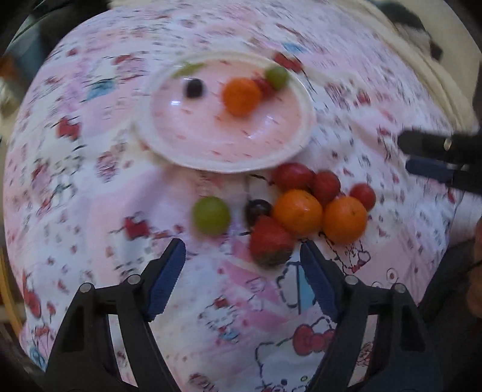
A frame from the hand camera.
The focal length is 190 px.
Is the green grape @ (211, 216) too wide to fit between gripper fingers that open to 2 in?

No

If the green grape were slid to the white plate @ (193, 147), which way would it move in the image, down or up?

Up

